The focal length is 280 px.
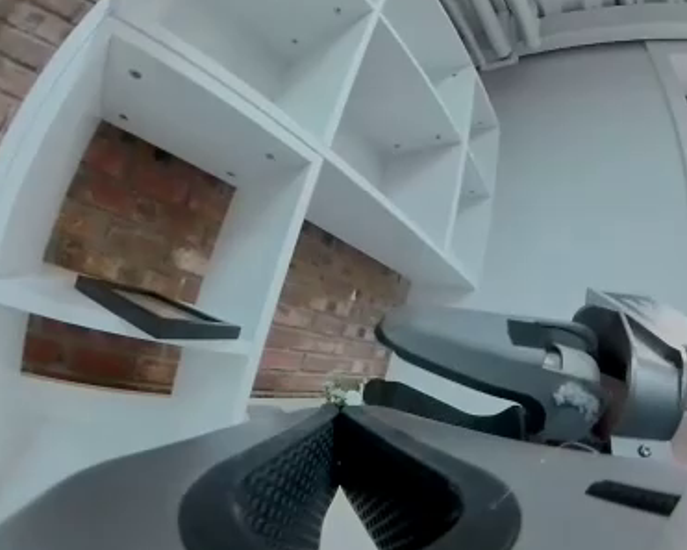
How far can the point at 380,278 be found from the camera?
1019 millimetres

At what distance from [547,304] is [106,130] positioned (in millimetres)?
1408

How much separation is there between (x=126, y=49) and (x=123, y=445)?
0.55 m

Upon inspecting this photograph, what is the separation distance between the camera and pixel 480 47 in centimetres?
120.6

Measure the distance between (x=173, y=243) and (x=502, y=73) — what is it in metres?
2.01

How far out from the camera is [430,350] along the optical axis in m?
0.13

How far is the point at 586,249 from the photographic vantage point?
0.91 m

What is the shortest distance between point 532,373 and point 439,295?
897 mm

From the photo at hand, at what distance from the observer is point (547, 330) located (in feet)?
0.41

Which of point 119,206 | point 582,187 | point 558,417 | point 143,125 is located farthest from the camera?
point 582,187

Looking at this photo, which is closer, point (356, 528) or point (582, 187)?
point (356, 528)

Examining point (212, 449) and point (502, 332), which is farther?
point (502, 332)

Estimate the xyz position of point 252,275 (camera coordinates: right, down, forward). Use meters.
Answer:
(-0.122, 0.000, 0.366)

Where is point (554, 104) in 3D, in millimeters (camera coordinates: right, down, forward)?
(1110, -892, 1138)

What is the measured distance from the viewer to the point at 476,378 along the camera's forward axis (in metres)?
0.12

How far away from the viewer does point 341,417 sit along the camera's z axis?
0.325ft

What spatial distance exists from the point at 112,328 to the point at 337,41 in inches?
22.89

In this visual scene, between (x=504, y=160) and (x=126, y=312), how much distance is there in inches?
61.53

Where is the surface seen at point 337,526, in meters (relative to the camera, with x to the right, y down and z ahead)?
(-0.007, 0.402, 0.358)

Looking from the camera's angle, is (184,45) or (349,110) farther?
(349,110)

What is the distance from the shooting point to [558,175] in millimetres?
1054

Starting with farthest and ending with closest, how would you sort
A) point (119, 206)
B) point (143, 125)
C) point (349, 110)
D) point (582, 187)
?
point (582, 187) → point (349, 110) → point (119, 206) → point (143, 125)

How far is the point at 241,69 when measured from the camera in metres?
0.49
